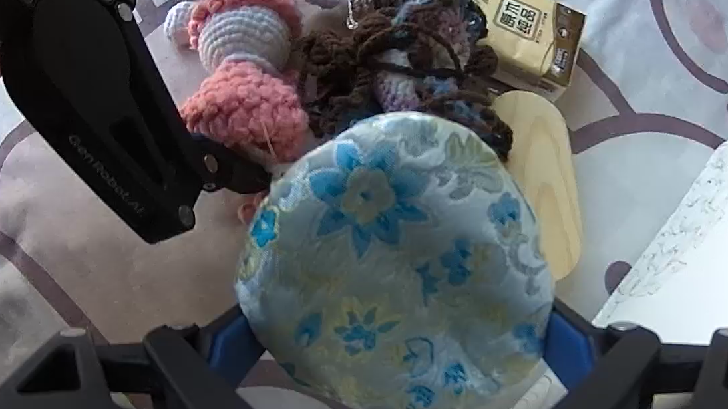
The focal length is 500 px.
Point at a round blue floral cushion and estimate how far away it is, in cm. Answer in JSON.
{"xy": [396, 271], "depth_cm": 11.3}
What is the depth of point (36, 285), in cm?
19.8
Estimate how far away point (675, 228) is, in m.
0.219
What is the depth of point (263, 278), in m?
0.110
